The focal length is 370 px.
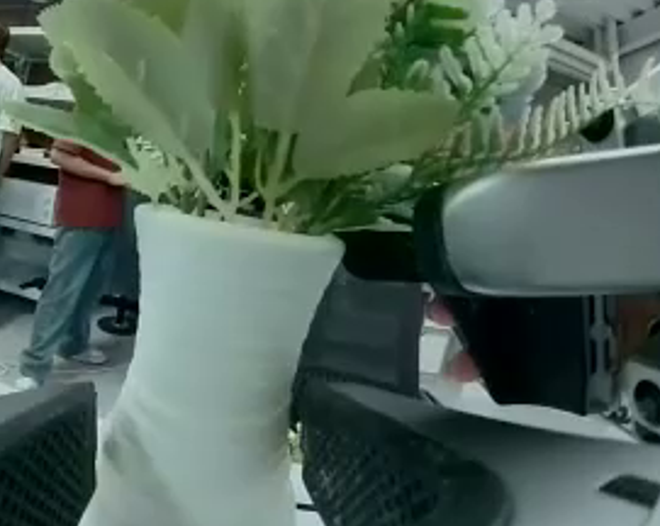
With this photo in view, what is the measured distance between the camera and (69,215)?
1301 mm

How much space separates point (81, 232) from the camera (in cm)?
135.8

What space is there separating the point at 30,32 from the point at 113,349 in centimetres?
210.9

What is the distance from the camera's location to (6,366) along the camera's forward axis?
131.2 centimetres

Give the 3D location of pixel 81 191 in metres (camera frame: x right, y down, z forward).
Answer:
(-1.042, -0.290, 1.300)

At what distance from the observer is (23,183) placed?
1636 millimetres

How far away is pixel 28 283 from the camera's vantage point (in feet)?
5.875

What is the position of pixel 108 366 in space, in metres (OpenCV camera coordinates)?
(-1.140, 0.607, 1.730)

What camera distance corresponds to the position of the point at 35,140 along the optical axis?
195.8 cm

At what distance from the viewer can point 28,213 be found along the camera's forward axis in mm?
1668

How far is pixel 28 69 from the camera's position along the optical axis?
1951mm

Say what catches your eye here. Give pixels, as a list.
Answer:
- vase (193, 473)
